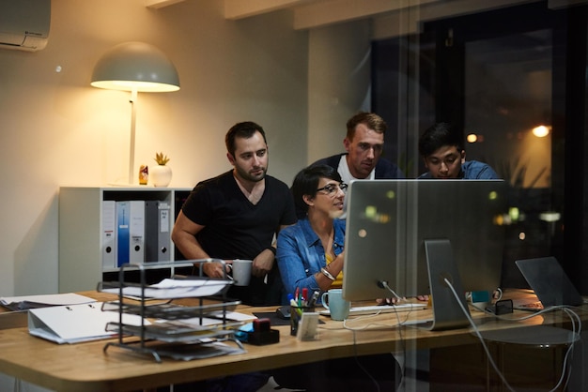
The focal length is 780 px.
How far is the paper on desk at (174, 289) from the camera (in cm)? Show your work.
Opposite edges: (101, 289), (225, 288)
Real size ≈ 28.9 cm
Size in the image = √((225 - 101)² + (289 - 288)²) = 124 px
Distance from the camera = focal length × real size / size in the image = 780 × 28.9 / 124 = 181.8 cm
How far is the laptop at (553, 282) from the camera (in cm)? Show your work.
Opposite edges: (515, 261), (582, 303)
Real size ≈ 18.7 cm
Size in the image = √((582 - 515)² + (303 - 261)²) = 79 px
Distance from the camera = focal length × real size / size in the image = 780 × 18.7 / 79 = 184.6 cm
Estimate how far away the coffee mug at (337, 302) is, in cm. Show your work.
Opposite edges: (328, 290), (346, 318)
Real size ≈ 10.1 cm
Size in the image = √((346 - 328)² + (318 - 290)²) = 33 px
Distance from the camera = focal length × real size / size in the image = 780 × 10.1 / 33 = 238.7 cm
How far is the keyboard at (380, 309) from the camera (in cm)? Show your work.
Opposite edges: (320, 313), (427, 306)
Real size ≈ 32.4 cm
Size in the image = √((427 - 320)² + (313 - 306)²) = 107 px
Distance from the camera = focal length × real size / size in the image = 780 × 32.4 / 107 = 236.2 cm
